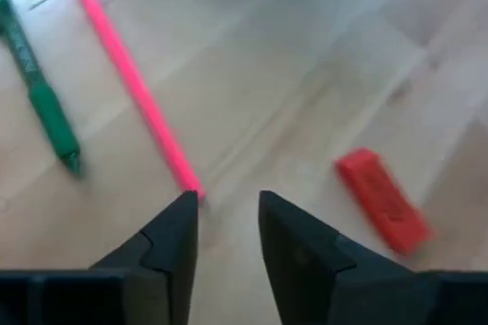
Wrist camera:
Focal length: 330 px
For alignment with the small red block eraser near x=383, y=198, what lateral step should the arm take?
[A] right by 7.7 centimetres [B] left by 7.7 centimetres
A
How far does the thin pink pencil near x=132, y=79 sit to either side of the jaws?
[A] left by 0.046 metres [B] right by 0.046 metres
A
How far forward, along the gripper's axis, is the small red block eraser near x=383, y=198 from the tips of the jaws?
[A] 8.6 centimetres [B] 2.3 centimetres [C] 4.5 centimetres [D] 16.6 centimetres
C
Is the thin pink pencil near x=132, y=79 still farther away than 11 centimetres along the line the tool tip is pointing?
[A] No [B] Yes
A
